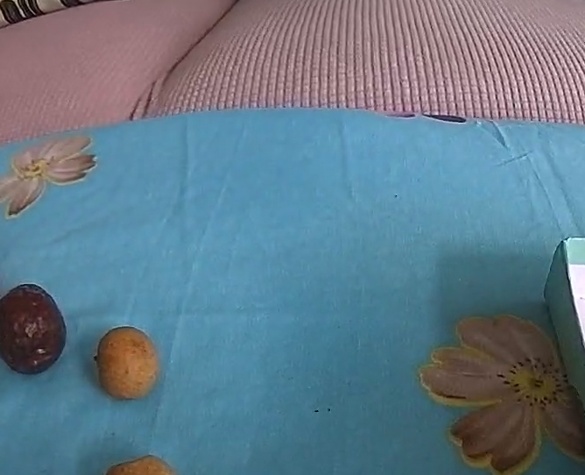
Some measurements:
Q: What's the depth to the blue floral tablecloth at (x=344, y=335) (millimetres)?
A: 200
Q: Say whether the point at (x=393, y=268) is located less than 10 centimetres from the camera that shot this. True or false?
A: False.
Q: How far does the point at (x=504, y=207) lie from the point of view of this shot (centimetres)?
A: 25.3
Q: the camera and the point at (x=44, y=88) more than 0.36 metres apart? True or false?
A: True.
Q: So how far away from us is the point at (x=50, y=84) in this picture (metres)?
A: 0.480
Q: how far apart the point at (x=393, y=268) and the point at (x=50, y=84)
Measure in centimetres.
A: 41.8
